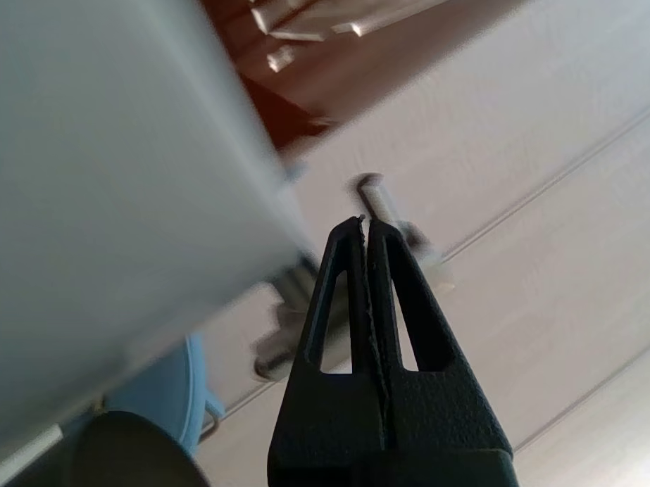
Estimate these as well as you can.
[request] Range to the point at (617, 238)?
Options: 0.991 m | 0.600 m
[reply] 0.991 m
[request] What's the depth to the point at (565, 469)?
Options: 1.043 m | 2.148 m
[reply] 1.043 m
[request] Distance of the point at (594, 146) from the lens?
Options: 2.039 m | 4.328 m | 0.961 m
[reply] 0.961 m
